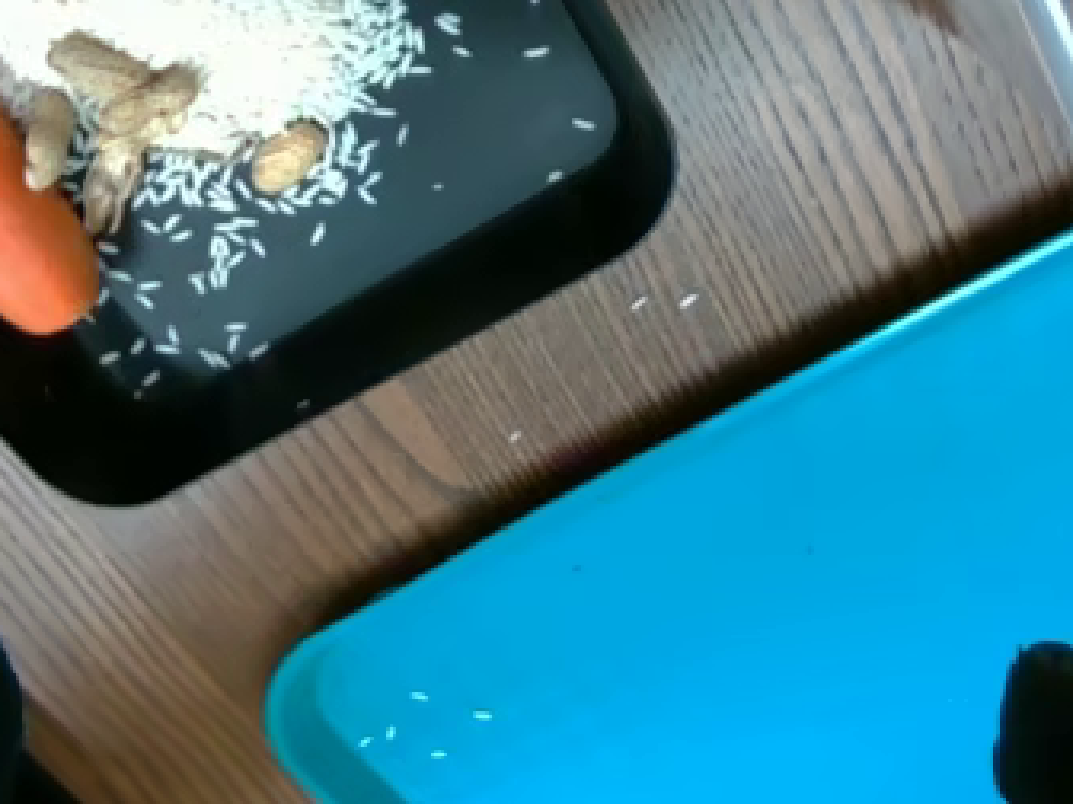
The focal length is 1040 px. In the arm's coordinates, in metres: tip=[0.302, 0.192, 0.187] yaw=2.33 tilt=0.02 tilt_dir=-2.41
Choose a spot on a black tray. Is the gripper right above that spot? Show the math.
Black tray: pixel (518, 196)
Spot straight below the gripper: (509, 128)
Error right in the image ≈ 0.002 m
Error up in the image ≈ -0.018 m
Image right, in the arm's axes = (cos(yaw), sin(yaw)) = (cos(2.33), sin(2.33)) = (-0.688, 0.725)
Image up, in the arm's axes = (-sin(yaw), cos(yaw)) = (-0.725, -0.688)
Move = error right × image right + error up × image up = 0.002 × (-0.688, 0.725) + (-0.018) × (-0.725, -0.688) = (0.012, 0.014) m
Goal = tip + move = (0.302, 0.192) + (0.012, 0.014) = (0.314, 0.206) m
Distance to move = √(0.012² + 0.014²) = 0.018 m
Lined up (within 0.02 m)? 0.018 < 0.02, so yes
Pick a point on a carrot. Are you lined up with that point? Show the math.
Carrot: pixel (14, 237)
Spot straight below the gripper: (509, 128)
Error right in the image ≈ -0.123 m
Error up in the image ≈ -0.021 m
Image right, in the arm's axes = (cos(yaw), sin(yaw)) = (cos(2.33), sin(2.33)) = (-0.688, 0.725)
Image up, in the arm's axes = (-sin(yaw), cos(yaw)) = (-0.725, -0.688)
Move = error right × image right + error up × image up = -0.123 × (-0.688, 0.725) + (-0.021) × (-0.725, -0.688) = (0.100, -0.075) m
Goal = tip + move = (0.302, 0.192) + (0.100, -0.075) = (0.402, 0.117) m
Distance to move = √(0.100² + (-0.075)²) = 0.125 m
Lined up (within 0.02 m)? 0.125 ≥ 0.02, so no
